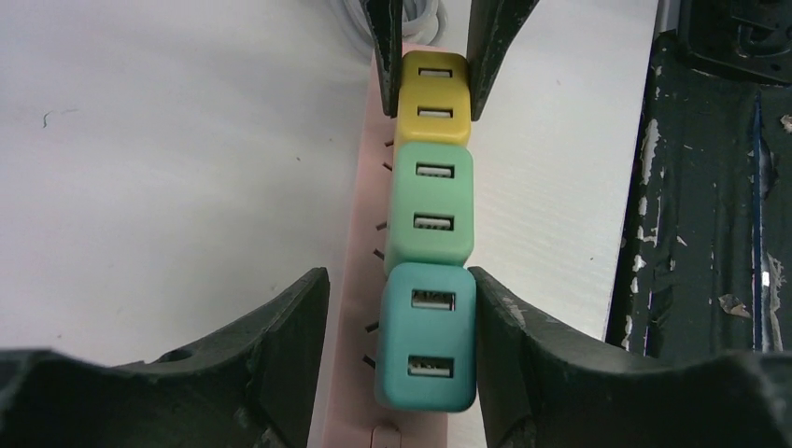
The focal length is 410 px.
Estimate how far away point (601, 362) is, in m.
0.066
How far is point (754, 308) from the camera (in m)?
0.195
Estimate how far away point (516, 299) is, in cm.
11.0
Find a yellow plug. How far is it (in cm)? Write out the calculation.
Pixel: (432, 119)
Edge pixels: (399, 100), (469, 100)
Span in the image = 469 - 399 = 70 px
Physical span: about 2.5 cm
Depth = focal length * physical span / span in the image = 410 * 2.5 / 70 = 14.6 cm
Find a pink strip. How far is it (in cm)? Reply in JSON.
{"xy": [364, 425], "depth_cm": 13.4}
